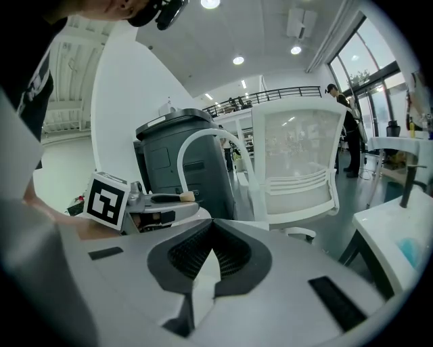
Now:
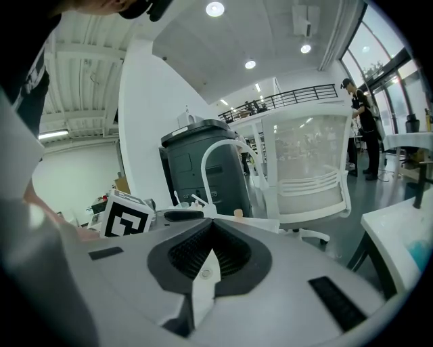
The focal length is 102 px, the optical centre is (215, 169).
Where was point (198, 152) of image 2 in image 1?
[177, 146]
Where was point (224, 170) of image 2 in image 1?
[206, 166]
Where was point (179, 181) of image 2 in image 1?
[156, 179]
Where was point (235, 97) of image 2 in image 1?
[220, 92]
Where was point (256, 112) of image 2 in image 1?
[240, 108]
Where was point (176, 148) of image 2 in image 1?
[153, 141]
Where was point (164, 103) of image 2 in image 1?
[144, 93]
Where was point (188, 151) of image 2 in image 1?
[166, 144]
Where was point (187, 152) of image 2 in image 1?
[164, 146]
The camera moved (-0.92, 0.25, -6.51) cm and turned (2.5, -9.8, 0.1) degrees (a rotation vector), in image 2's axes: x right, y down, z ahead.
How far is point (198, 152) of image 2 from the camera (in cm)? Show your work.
Same point in image 1: (177, 146)
Lens distortion: small
Corrected for the turn = (177, 146) rotated by (-2.5, 9.8, -0.1) degrees = (196, 152)
Shift in x = 196 - 198 = -2 px, too small to triangulate
Depth ≈ 66.5 cm
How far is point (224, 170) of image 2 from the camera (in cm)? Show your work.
Same point in image 1: (206, 166)
Lens distortion: small
Corrected for the turn = (206, 166) rotated by (-2.5, 9.8, -0.1) degrees = (223, 170)
Shift in x = 223 - 224 = -1 px, too small to triangulate
Depth ≈ 65.0 cm
